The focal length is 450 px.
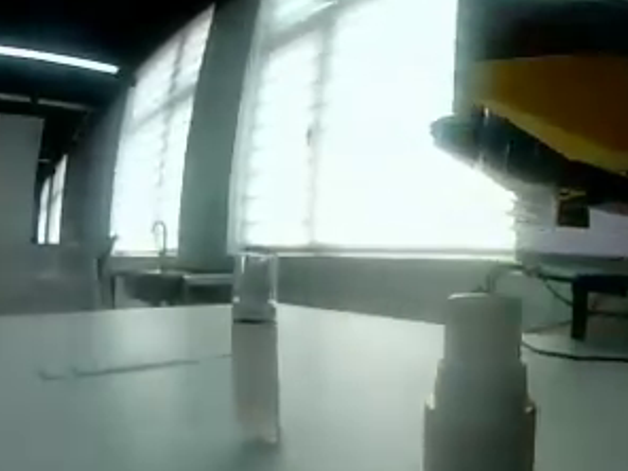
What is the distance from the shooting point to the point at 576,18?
0.802 m

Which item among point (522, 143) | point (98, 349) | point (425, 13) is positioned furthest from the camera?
point (425, 13)

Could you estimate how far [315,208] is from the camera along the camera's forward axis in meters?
1.977

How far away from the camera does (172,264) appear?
2.974m

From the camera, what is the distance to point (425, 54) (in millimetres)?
1598

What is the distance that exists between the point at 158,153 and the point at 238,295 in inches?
140.59

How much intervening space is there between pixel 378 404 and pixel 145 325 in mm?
582

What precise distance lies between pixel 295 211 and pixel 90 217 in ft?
12.141

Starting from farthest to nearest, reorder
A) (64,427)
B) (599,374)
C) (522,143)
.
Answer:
(599,374), (64,427), (522,143)

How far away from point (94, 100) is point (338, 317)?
515.2 centimetres

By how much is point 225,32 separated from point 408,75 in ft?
5.892

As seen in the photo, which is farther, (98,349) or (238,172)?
(238,172)

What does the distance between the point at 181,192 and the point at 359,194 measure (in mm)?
1676

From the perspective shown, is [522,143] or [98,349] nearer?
[522,143]

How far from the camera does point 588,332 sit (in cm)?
87.6

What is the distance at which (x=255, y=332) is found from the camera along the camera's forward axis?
27.5cm

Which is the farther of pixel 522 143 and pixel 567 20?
pixel 567 20

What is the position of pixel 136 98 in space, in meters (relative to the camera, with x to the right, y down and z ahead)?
(-1.874, -1.408, 4.268)

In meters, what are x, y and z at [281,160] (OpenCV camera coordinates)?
(-0.170, -0.366, 2.208)

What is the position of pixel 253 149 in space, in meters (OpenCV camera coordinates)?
(-0.338, -0.460, 2.412)

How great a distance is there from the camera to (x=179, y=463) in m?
0.243

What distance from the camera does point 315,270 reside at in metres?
1.937

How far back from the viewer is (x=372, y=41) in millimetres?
1826
